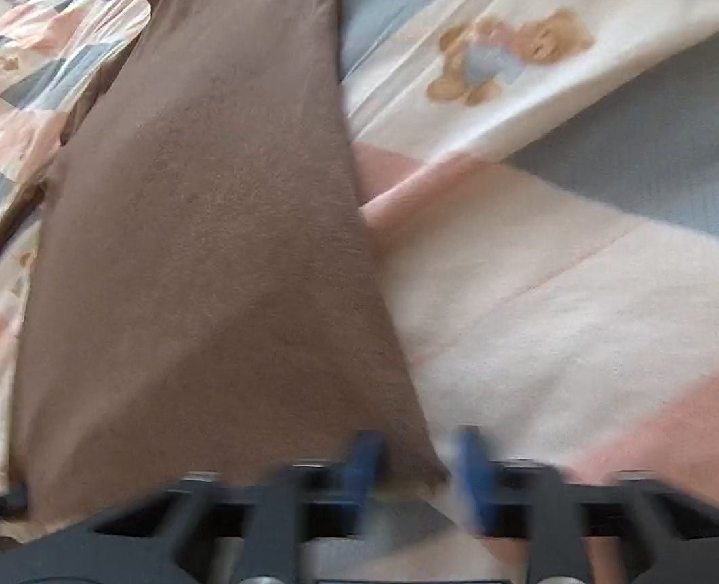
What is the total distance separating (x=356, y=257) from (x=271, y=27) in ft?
0.640

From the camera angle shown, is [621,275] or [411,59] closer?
[621,275]

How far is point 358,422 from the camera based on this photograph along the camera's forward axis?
0.174 m

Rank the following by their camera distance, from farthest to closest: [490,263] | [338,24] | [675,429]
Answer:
[338,24] → [490,263] → [675,429]

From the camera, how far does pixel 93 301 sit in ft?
0.962

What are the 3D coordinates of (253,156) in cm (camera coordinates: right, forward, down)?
(-5.4, 24.6, -6.9)

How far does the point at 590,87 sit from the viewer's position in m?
0.169

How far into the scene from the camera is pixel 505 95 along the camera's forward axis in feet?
0.610

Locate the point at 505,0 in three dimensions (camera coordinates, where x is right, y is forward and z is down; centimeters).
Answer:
(6.4, 20.1, -13.8)

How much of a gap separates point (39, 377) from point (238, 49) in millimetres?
269

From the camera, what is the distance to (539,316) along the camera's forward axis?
0.155 m

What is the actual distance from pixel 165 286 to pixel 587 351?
0.204 meters

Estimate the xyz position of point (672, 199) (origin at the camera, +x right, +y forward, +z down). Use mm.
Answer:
(103, 143, -33)

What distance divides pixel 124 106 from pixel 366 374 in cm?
35.7

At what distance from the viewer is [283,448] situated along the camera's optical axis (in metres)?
0.188

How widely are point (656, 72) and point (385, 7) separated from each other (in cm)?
14.9

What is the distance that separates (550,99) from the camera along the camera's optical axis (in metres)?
0.175

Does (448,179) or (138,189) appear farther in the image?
(138,189)

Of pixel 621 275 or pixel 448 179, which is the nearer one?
pixel 621 275

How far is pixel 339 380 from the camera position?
18.1cm

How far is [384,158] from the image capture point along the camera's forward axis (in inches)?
8.18

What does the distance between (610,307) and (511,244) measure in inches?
1.65

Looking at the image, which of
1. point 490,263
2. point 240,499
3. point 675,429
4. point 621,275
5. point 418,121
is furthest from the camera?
point 418,121
